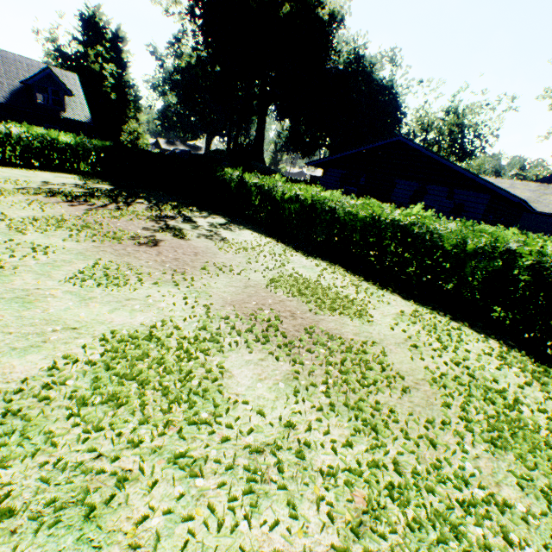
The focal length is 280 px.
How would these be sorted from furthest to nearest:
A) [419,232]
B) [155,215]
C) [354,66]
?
1. [354,66]
2. [155,215]
3. [419,232]

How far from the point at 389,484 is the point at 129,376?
125 inches

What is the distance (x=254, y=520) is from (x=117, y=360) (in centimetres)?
257

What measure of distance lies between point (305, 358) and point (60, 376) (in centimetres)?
331

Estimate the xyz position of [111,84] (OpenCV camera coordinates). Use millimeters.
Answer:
(-31366, -36470, 52688)

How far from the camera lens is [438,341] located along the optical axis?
5.88 m

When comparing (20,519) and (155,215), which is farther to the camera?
(155,215)

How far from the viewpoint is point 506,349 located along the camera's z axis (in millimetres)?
6270

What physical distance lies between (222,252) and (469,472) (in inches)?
296

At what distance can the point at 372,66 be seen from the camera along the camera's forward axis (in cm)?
4069

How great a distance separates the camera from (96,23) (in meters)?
47.8

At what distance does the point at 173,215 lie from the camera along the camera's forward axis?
12.5 meters

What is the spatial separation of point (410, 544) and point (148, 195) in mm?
17567

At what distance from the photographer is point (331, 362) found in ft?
14.4

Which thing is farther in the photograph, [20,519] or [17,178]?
[17,178]

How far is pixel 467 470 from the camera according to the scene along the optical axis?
312cm

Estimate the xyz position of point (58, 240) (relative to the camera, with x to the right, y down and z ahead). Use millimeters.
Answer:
(-5915, -972, 7496)

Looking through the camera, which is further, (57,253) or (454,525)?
(57,253)

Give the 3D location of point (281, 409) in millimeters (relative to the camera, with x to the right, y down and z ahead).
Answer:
(70, 1662, 3441)

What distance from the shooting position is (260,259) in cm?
891

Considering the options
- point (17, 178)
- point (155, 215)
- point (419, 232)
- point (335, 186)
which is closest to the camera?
point (419, 232)

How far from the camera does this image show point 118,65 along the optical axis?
178 feet

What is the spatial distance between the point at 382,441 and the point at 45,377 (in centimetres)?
409
